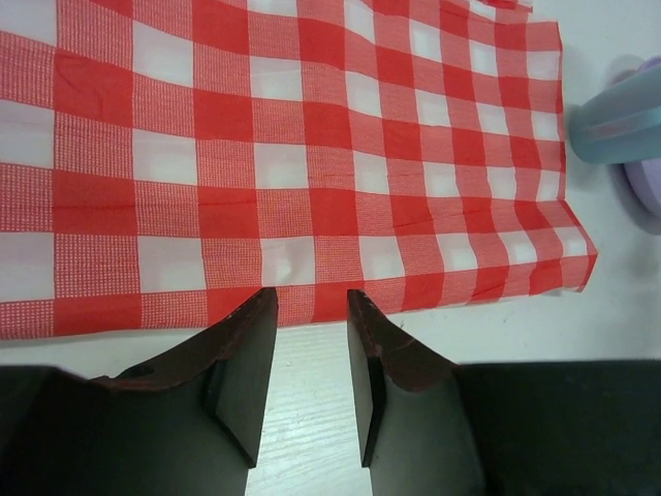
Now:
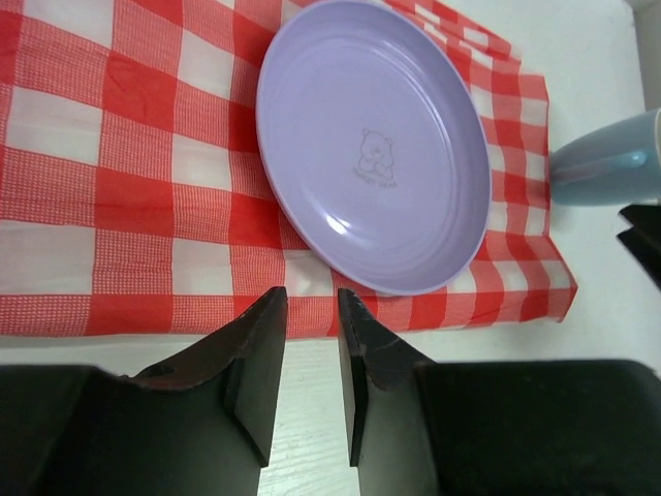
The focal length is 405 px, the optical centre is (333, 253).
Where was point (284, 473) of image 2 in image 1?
[275, 456]
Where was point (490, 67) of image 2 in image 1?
[492, 18]
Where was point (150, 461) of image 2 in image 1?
on the gripper
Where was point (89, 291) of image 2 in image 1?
[52, 296]
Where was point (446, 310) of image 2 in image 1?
[444, 288]
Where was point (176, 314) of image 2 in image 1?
[145, 312]
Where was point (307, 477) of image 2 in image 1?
[300, 460]
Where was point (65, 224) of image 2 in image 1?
[22, 232]
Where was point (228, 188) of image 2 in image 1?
[194, 181]
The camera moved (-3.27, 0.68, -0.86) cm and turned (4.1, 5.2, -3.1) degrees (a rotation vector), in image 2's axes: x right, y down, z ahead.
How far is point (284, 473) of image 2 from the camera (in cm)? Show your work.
Same point in image 1: (275, 456)
Lens distortion: small
With the camera's turn undone = (275, 456) rotated by (-4.1, -5.2, 3.1) degrees = (221, 493)
Shift in x = 221 - 284 = -63 px
Pixels from centre = 221 - 333 = -112 px
Depth = (focal length × move right - pixels from centre × move ahead) / shift = (405 × (-3.27) - (-112) × (-0.86)) / (-63) = (-1324.35 - 96.32) / (-63) = -1420.67 / (-63) = 22.6 cm
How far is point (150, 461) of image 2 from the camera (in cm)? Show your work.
Same point in image 1: it moves with the camera, so can't triangulate
Depth by eye ≈ 4.5 cm
